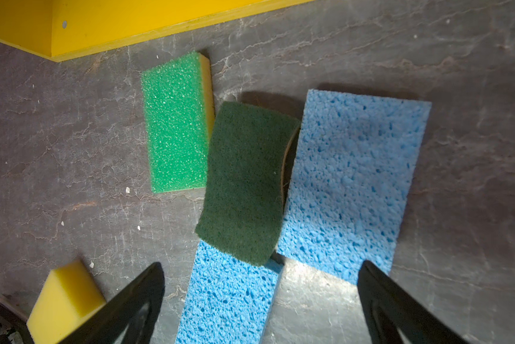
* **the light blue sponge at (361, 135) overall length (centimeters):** 11.7
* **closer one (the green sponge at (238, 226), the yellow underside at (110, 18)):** green sponge
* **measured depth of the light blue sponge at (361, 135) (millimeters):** 134
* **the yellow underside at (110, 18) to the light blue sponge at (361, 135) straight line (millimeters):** 295
